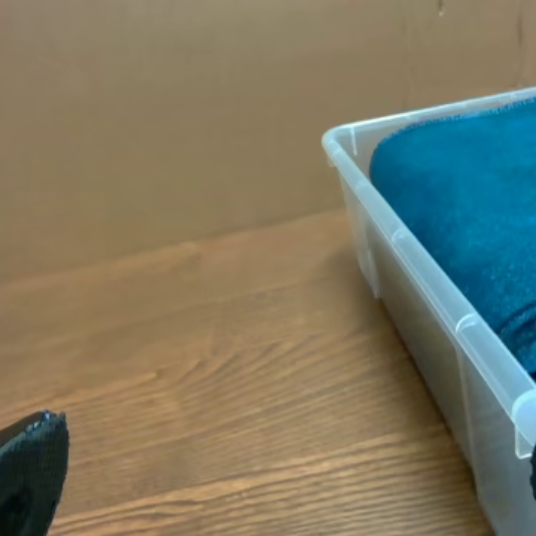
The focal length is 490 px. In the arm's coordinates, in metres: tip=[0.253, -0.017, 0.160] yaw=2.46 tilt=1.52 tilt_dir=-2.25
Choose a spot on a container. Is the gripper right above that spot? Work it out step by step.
Container: pixel (417, 283)
Where the gripper would land: below the picture
Offset right in the picture ≈ 0.048 m
Offset up in the picture ≈ 0.123 m
Picture right, in the arm's axes = (cos(yaw), sin(yaw)) = (cos(2.46), sin(2.46)) = (-0.777, 0.630)
Picture up, in the arm's axes = (-sin(yaw), cos(yaw)) = (-0.630, -0.777)
Move = offset right · picture right + offset up · picture up = 0.048 · (-0.777, 0.630) + 0.123 · (-0.630, -0.777) = (-0.115, -0.065) m
Goal = tip + move = (0.253, -0.017) + (-0.115, -0.065) = (0.138, -0.082) m
Distance to move = √((-0.115)² + (-0.065)²) = 0.132 m
Lined up (within 0.02 m)? 0.132 ≥ 0.02, so no
